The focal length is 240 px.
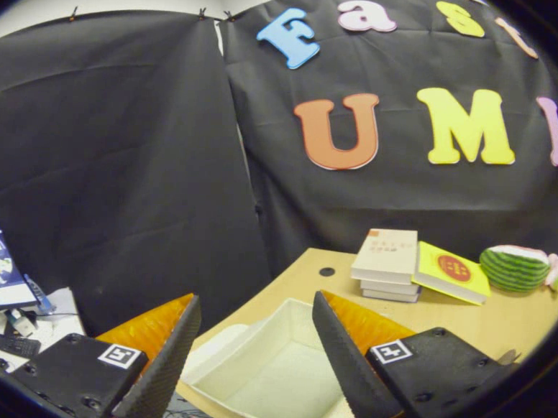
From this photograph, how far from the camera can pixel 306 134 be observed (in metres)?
0.874

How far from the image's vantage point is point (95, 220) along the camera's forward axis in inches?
24.30

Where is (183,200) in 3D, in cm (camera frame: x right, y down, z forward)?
(-35.9, -3.6, 84.2)

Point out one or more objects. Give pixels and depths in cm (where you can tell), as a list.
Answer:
- white storage box [280,372]: 34.5 cm
- watermelon toy [515,268]
- yellow book [452,271]
- wooden table [504,329]

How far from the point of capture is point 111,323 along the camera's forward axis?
63.8cm

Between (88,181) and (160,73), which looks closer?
(88,181)

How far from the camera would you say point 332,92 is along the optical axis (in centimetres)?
75.3

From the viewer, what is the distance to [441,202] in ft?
2.145

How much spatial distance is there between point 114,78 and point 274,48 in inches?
26.77

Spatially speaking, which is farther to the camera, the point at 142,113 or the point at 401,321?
the point at 142,113

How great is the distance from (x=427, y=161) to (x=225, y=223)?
0.827 m

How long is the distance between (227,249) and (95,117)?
81.9cm

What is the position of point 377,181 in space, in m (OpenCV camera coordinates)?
(0.349, -0.110, 0.775)

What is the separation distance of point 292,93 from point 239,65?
321 millimetres

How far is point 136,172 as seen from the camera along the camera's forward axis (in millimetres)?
708

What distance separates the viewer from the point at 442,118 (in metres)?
0.563

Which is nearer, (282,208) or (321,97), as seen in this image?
(321,97)

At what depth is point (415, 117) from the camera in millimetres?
618
